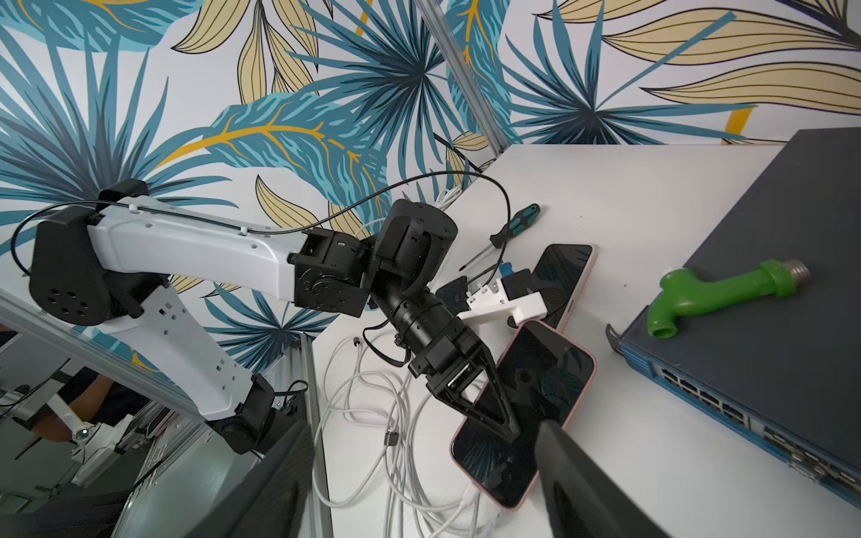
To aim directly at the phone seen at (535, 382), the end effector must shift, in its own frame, down.
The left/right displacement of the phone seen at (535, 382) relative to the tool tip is 105 mm to the right.
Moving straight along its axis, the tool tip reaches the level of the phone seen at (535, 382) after 150 mm.
